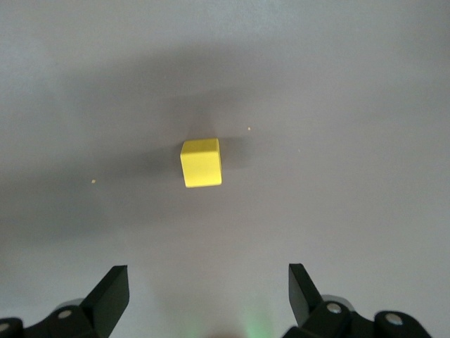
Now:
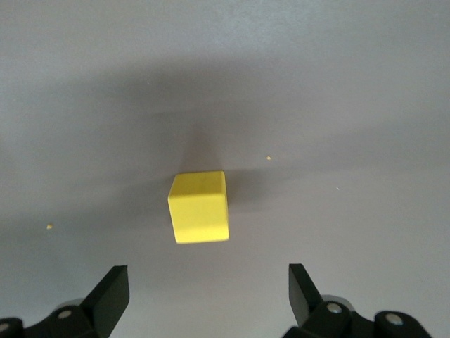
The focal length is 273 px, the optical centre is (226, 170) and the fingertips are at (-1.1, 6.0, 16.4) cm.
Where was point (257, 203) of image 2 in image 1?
[242, 161]
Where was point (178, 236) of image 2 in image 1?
[187, 182]
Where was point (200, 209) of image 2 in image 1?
[202, 162]
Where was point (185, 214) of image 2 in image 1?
[192, 166]
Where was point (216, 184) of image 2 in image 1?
[213, 146]
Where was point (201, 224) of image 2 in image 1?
[203, 173]
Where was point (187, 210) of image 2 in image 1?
[193, 163]
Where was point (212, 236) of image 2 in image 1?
[210, 182]
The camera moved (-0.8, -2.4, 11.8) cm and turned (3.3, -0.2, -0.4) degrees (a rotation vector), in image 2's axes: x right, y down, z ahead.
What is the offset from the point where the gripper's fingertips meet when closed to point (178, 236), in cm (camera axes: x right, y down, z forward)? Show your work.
Match in image 1: (187, 182)
Lens distortion: small
With the camera's turn undone = (187, 182) rotated by (-3.3, 0.2, 0.4) degrees = (188, 198)
Disparity in y = 198 - 236 = -38 px
Pixels from centre = 198 - 170 = 28 px
Depth = (focal length × move down - pixels from centre × move ahead) / disparity = (273 × (-2.4) - 28 × 11.8) / (-38) = (-655.2 - 330.4) / (-38) = -985.6 / (-38) = 25.9 cm
Right of the camera = (x - centre x) × depth / focal length = (178 - 226) × 25.9 / 273 = -4.6 cm
Down from the camera = (y - centre y) × depth / focal length = (236 - 170) × 25.9 / 273 = 6.3 cm
From the fingertips = (right, down, depth) - fingertips = (-4.6, 6.3, 25.9) - (-1.1, 6.0, 16.4) = (-3.5, 0.3, 9.5) cm
Would closing now pinch that exact spot? no
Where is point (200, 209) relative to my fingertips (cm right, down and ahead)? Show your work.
Match in image 1: (202, 162)
Lens distortion: small
With the camera's turn undone = (202, 162) rotated by (-3.3, 0.2, 0.4) degrees = (203, 178)
Disparity in y = 178 - 209 = -31 px
Pixels from centre = 178 - 170 = 8 px
Depth = (focal length × move down - pixels from centre × move ahead) / disparity = (273 × (-2.4) - 8 × 11.8) / (-31) = (-655.2 - 94.4) / (-31) = -749.6 / (-31) = 24.2 cm
Right of the camera = (x - centre x) × depth / focal length = (200 - 226) × 24.2 / 273 = -2.3 cm
Down from the camera = (y - centre y) × depth / focal length = (209 - 170) × 24.2 / 273 = 3.5 cm
From the fingertips = (right, down, depth) - fingertips = (-2.3, 3.5, 24.2) - (-1.1, 6.0, 16.4) = (-1.2, -2.5, 7.8) cm
Would closing now pinch that exact spot? no
